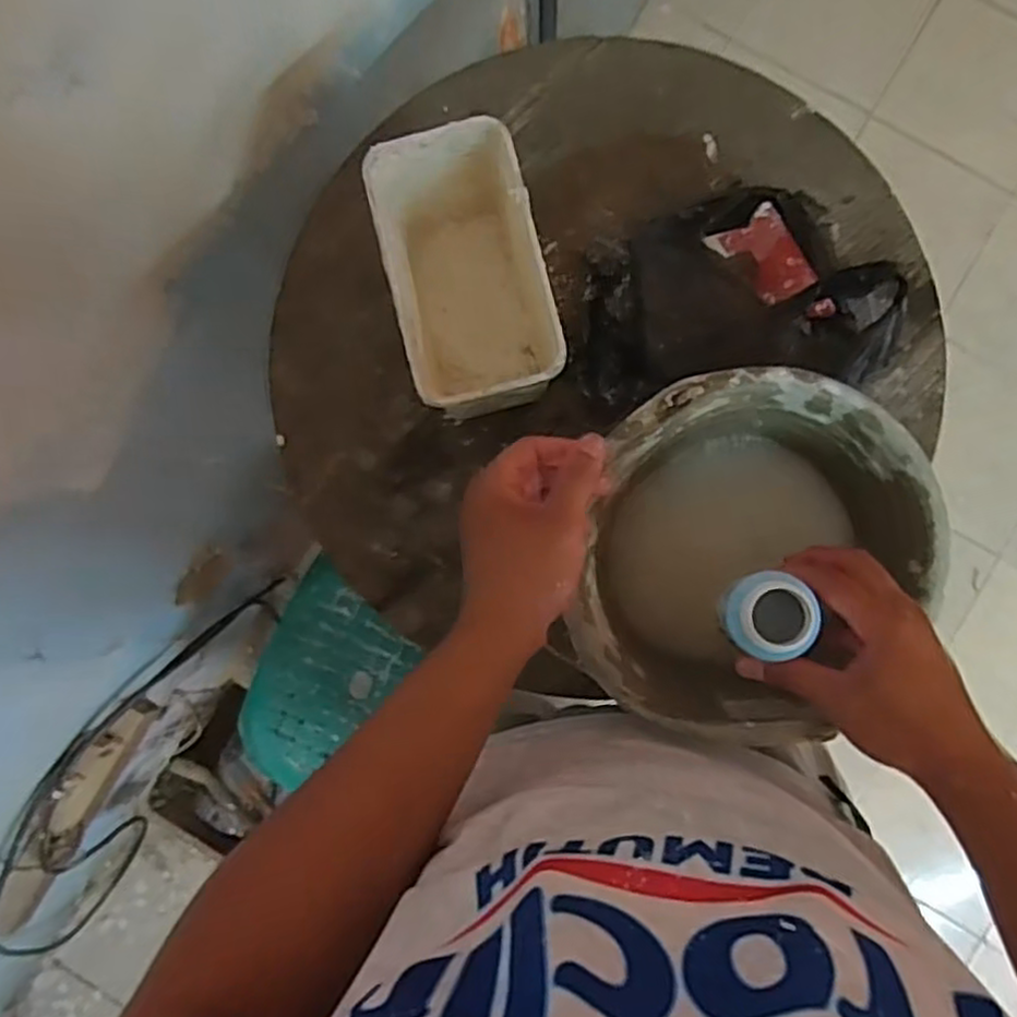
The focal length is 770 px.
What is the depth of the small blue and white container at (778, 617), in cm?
45.1
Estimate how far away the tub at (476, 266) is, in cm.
61.1
